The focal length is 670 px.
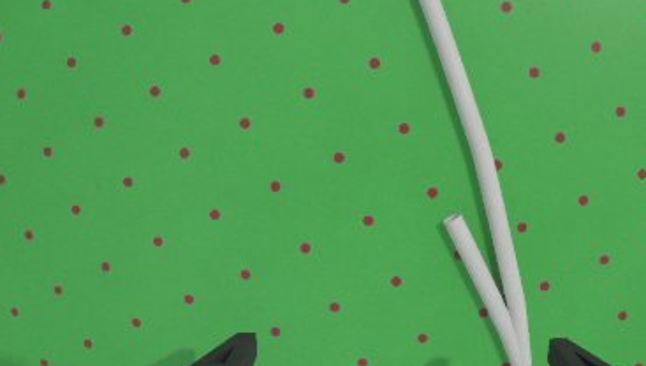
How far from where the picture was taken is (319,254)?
0.681 ft

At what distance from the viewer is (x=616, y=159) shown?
194 mm

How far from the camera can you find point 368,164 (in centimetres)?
20.1

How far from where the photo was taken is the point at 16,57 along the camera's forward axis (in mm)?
204

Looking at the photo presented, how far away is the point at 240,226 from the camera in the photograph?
0.208m

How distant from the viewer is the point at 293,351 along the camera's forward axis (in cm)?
21.4

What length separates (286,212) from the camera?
0.206m
